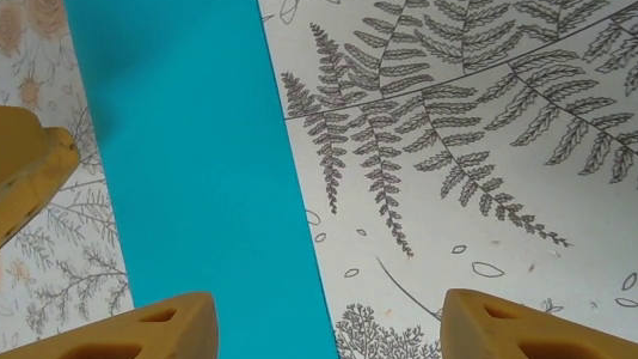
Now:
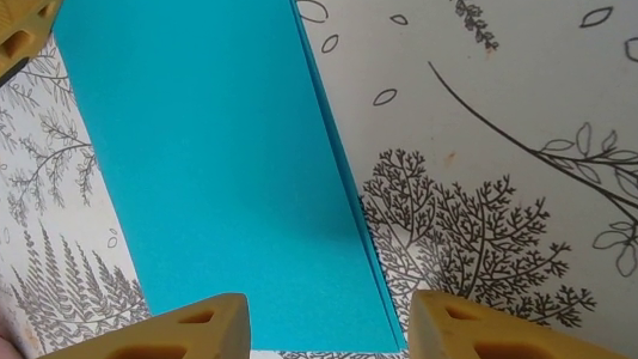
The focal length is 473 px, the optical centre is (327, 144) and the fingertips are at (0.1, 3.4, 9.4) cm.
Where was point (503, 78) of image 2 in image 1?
[416, 272]
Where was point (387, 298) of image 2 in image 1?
out of view
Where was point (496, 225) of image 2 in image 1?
[414, 354]
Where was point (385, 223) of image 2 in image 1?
[348, 349]
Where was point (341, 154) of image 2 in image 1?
[325, 303]
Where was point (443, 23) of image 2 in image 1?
[385, 238]
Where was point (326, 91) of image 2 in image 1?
[318, 263]
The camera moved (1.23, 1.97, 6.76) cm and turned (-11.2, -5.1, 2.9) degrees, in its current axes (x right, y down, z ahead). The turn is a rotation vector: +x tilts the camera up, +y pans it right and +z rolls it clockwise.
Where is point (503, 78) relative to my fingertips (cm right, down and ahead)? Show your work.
In image 1: (416, 272)
Lens distortion: small
Without the rotation = (416, 272) rotated by (11.2, 5.1, -2.9) degrees = (461, 173)
Parallax in y = 173 − 78 = 95 px
Pixels from centre = 173 − 144 = 29 px
Depth = (focal length × move down − pixels from centre × move ahead) ÷ parallax = (473 × 1.97 − 29 × 6.76) ÷ 95 = (931.81 − 196.04) ÷ 95 = 735.77 ÷ 95 = 7.7 cm
Right of the camera = (x − centre x) × depth ÷ focal length = (503 − 327) × 7.7 ÷ 473 = 2.9 cm
Down from the camera = (y − centre y) × depth ÷ focal length = (78 − 144) × 7.7 ÷ 473 = -1.1 cm
From the fingertips = (right, down, depth) − fingertips = (2.9, -1.1, 7.7) − (0.1, 3.4, 9.4) = (2.8, -4.5, -1.7) cm
Would closing now pinch that exact spot? no
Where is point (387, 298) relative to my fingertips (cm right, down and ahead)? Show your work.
In image 1: out of view, so can't triangulate
Depth by eye ≈ 10.6 cm
Right of the camera = (x − centre x) × depth ÷ focal length = (387 − 327) × 10.6 ÷ 473 = 1.3 cm
Down from the camera = (y − centre y) × depth ÷ focal length = (298 − 144) × 10.6 ÷ 473 = 3.5 cm
From the fingertips = (right, down, depth) − fingertips = (1.3, 3.5, 10.6) − (0.1, 3.4, 9.4) = (1.2, 0.1, 1.2) cm
Would closing now pinch that exact spot? maybe
